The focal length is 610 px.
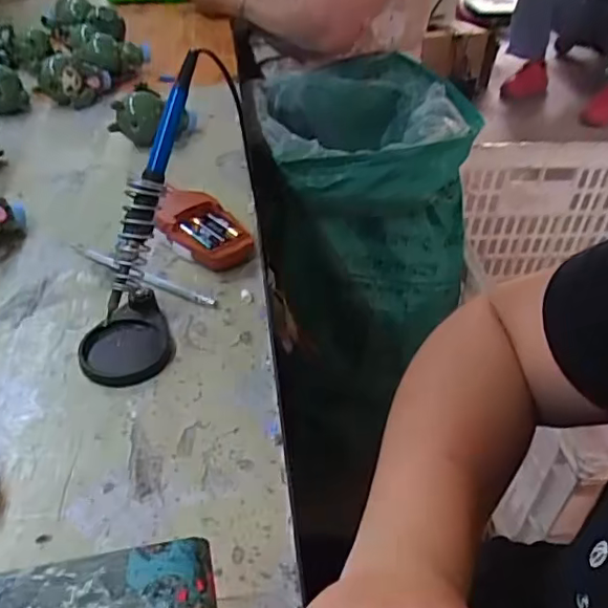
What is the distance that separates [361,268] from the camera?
3.019ft

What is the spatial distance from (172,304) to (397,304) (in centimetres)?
50.3

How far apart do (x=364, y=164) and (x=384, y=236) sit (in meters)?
0.121

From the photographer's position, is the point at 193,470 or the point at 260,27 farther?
the point at 260,27

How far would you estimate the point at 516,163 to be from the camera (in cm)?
136.2

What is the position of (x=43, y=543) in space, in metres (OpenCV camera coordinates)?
(-0.153, 0.141, 0.360)

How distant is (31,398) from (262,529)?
19.9cm

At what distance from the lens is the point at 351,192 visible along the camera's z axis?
0.853m

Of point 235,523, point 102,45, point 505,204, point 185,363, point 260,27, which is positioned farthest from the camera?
point 505,204

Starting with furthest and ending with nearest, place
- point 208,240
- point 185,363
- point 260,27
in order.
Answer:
point 260,27 → point 208,240 → point 185,363

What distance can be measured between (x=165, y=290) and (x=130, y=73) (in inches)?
22.69

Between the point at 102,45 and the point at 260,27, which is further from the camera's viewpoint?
the point at 260,27

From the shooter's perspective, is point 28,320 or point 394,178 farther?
point 394,178

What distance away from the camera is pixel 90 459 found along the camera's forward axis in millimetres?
402

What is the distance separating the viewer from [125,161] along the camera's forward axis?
745 millimetres

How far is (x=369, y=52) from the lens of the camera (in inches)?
41.00

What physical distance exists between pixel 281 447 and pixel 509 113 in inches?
95.86

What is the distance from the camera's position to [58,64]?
814 millimetres

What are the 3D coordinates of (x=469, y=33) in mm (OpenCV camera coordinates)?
(695, -1141, 2576)

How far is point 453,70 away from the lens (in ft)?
7.938

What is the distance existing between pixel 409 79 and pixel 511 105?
183.4 centimetres

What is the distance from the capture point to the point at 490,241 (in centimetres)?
148.4

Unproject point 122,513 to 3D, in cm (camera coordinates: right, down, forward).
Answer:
(-11.1, 12.8, 37.5)
